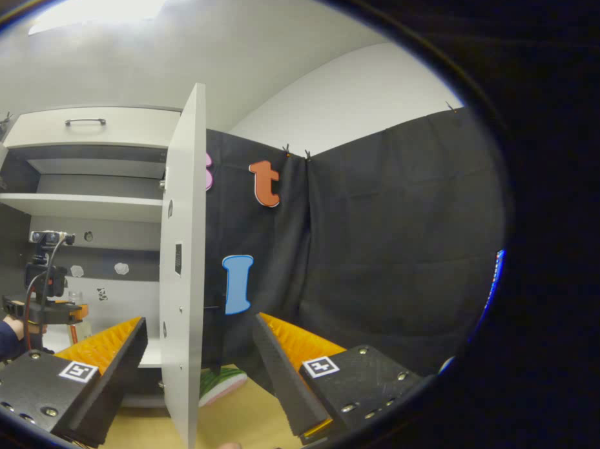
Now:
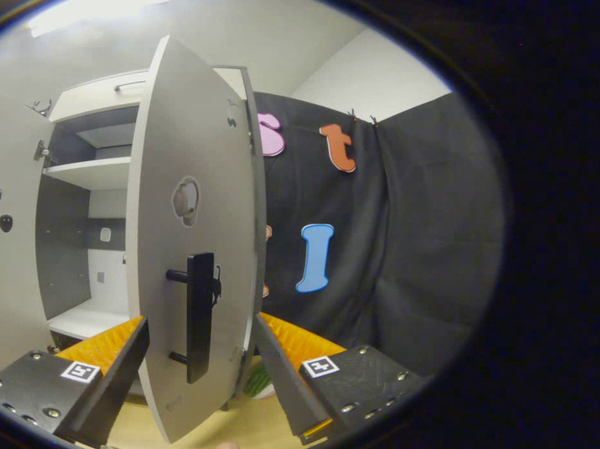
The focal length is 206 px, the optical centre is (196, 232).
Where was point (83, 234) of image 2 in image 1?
[23, 257]
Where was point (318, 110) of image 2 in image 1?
[253, 146]
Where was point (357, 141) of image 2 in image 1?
[285, 177]
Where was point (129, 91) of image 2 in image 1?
[80, 129]
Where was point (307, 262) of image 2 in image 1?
[228, 289]
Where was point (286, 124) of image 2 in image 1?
[217, 162]
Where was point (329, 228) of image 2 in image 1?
[248, 258]
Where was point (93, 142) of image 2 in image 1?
[39, 168]
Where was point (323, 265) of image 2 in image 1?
[245, 291]
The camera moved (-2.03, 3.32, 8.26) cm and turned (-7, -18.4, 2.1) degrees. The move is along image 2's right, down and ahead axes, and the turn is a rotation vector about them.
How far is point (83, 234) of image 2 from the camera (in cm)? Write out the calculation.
Match in image 1: (23, 257)
Lens distortion: too large to triangulate
Depth ≈ 63.4 cm
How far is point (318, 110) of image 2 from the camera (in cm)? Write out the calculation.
Match in image 1: (253, 146)
Lens distortion: too large to triangulate
Depth ≈ 72.7 cm
